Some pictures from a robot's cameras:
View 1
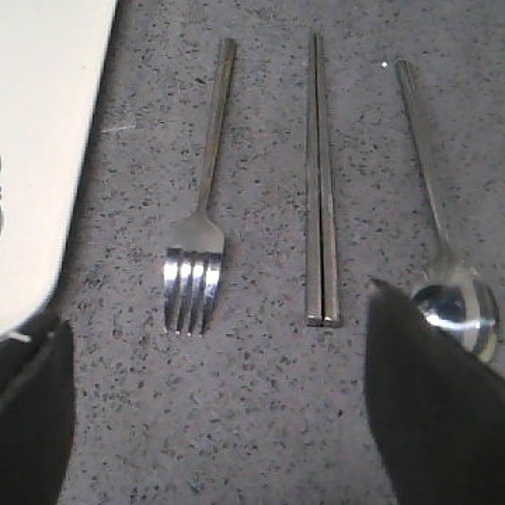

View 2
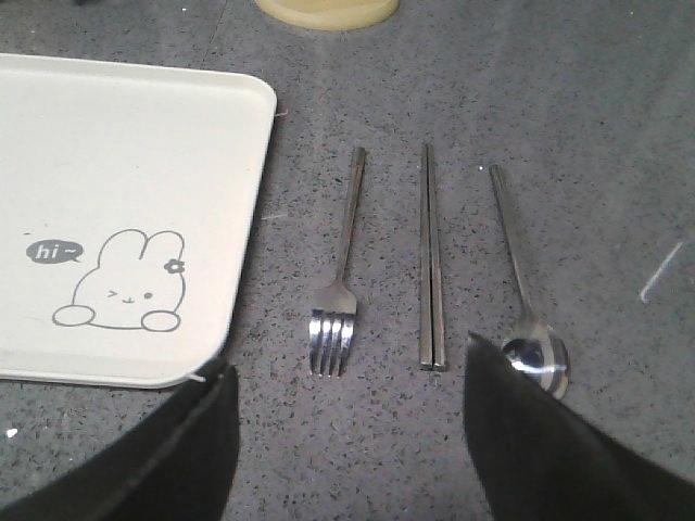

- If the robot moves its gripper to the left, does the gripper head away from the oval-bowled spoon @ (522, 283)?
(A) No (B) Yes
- B
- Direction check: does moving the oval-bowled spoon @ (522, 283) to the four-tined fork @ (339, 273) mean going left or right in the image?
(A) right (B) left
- B
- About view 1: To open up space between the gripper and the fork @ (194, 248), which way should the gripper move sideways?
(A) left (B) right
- B
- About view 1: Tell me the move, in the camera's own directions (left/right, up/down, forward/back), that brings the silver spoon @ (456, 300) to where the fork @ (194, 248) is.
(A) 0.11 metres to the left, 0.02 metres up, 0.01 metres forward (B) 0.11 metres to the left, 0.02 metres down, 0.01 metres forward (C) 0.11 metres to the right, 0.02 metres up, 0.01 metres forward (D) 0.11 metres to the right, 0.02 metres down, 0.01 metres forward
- A
